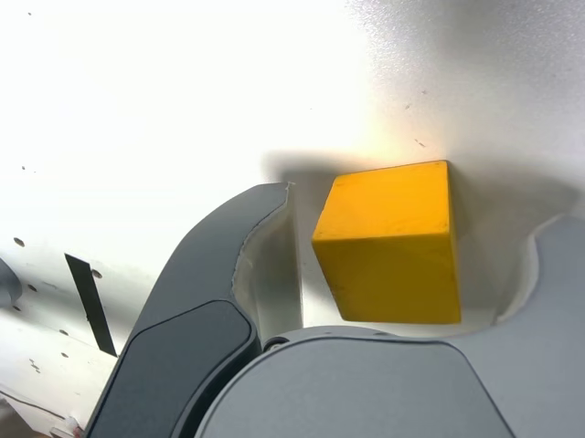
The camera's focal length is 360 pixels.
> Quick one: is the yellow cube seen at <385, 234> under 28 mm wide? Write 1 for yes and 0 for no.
0
